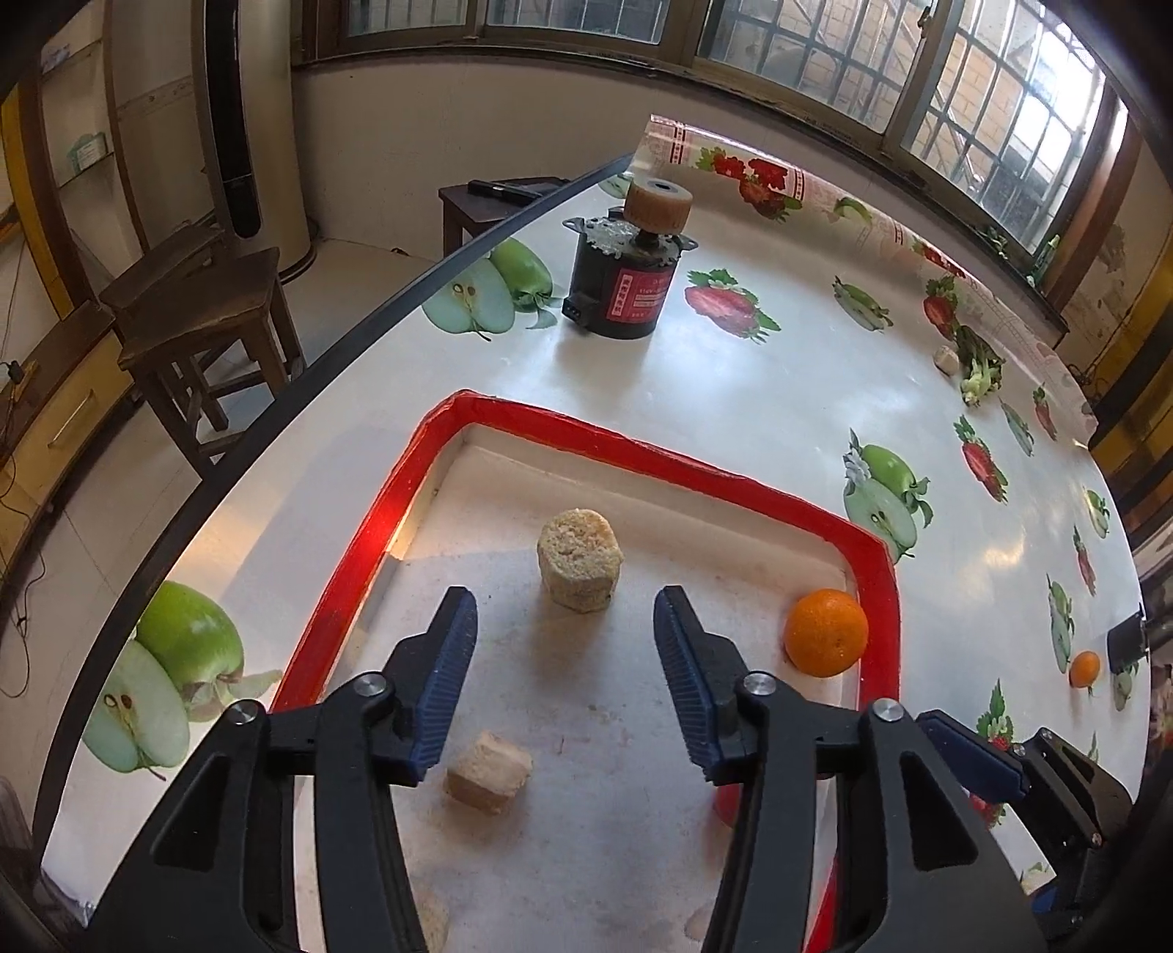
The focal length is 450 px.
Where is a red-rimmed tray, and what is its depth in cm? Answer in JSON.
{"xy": [660, 451], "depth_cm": 17.1}
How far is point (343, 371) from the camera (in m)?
0.18
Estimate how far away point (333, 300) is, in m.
1.40
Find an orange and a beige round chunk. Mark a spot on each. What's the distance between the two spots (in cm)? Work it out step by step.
Orange: pixel (825, 633), depth ≈ 14.0 cm
Beige round chunk: pixel (580, 561), depth ≈ 13.5 cm
Difference in the image plane ≈ 9.7 cm
Depth difference = 14.0 − 13.5 = 0.5 cm
Straight-line distance = √(difference in the image plane² + depth difference²) = √(9.7² + 0.5²) = 9.7 cm
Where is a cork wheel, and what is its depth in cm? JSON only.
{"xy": [656, 210], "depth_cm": 19.4}
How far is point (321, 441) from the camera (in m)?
0.17
